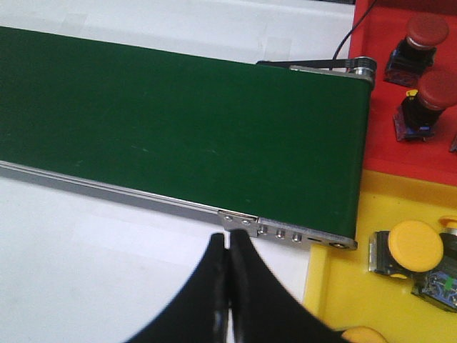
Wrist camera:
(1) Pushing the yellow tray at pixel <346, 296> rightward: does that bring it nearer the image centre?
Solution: No.
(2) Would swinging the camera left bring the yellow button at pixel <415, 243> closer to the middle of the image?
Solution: No.
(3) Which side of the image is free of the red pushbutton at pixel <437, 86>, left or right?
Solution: Left.
